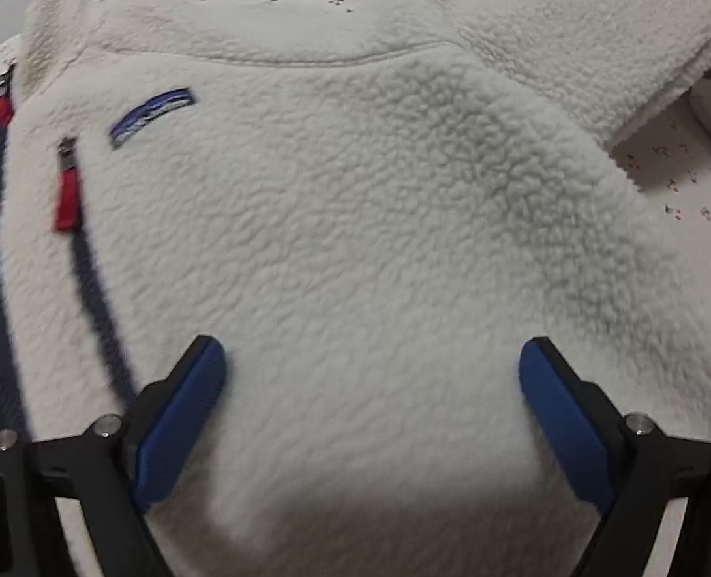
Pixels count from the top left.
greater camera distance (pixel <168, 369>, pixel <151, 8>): pixel <151, 8>
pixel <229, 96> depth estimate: 6.1 in
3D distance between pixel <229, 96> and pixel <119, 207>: 2.7 in
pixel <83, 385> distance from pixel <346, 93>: 5.7 in
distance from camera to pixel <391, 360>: 4.5 in
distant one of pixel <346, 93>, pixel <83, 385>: pixel <346, 93>
